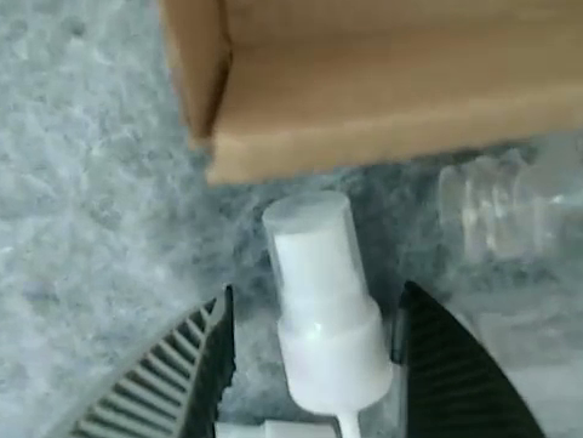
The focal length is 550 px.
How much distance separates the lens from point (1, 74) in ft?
0.35

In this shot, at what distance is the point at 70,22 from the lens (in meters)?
0.10

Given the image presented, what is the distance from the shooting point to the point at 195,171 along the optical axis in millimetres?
113

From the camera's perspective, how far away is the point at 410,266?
0.399ft

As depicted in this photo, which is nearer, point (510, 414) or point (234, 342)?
point (510, 414)

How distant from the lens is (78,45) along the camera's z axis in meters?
0.11

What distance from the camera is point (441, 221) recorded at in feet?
0.39

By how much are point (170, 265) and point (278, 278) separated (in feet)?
0.08

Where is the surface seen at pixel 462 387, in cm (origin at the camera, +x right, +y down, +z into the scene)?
(3.0, 3.0, 9.5)

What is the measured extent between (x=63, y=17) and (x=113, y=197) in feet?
0.11

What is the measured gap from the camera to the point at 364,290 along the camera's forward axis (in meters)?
0.11

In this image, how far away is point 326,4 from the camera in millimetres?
105

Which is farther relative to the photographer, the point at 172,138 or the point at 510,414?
the point at 172,138

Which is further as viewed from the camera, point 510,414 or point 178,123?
point 178,123

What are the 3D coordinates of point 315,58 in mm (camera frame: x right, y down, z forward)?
(4, -27, 95)

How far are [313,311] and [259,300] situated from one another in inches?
0.78

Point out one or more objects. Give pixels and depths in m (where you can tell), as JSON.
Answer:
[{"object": "grey tabletop", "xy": [28, 194], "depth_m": 0.114}, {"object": "cardboard box", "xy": [452, 98]}]

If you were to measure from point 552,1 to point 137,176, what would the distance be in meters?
0.09
